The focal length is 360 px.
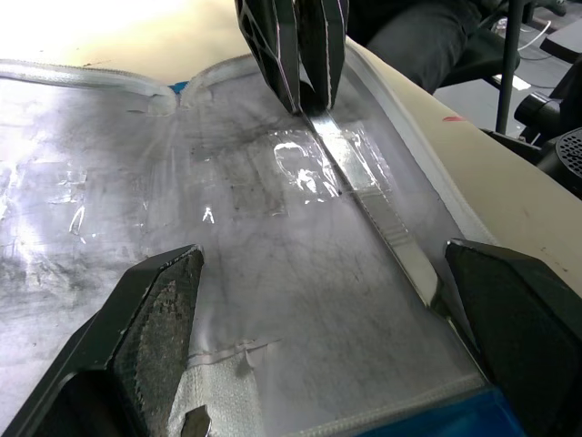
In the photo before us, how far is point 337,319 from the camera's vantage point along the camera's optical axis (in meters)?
0.089

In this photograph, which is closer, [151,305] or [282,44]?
[151,305]

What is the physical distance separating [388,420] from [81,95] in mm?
162

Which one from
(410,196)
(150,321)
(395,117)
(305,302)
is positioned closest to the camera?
(150,321)

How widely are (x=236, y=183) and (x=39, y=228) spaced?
0.058 m

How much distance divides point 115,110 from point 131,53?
0.243 feet

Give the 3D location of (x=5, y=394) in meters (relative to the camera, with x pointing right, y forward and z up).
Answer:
(-0.060, 0.074, -0.037)

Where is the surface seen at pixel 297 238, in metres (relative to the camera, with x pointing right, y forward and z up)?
(0.002, 0.104, -0.006)

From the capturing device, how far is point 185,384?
8.0cm

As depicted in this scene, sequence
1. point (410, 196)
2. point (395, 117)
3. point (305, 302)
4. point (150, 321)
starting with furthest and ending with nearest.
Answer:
point (395, 117)
point (410, 196)
point (305, 302)
point (150, 321)

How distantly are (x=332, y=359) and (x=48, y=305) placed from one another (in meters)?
0.071

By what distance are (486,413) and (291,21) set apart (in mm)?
121

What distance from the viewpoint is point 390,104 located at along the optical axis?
142mm

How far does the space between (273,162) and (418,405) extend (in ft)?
0.271

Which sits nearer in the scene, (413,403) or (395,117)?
(413,403)

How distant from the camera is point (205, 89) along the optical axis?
6.08 inches

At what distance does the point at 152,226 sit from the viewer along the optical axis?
0.107 meters

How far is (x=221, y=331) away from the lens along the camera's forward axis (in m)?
0.087

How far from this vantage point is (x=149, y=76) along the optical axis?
0.571 ft

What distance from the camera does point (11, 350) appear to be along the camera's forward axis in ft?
0.261

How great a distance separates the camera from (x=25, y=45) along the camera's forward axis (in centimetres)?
20.2

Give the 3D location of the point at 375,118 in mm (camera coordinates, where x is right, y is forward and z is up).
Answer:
(33, 140, 38)

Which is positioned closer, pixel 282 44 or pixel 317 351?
pixel 317 351
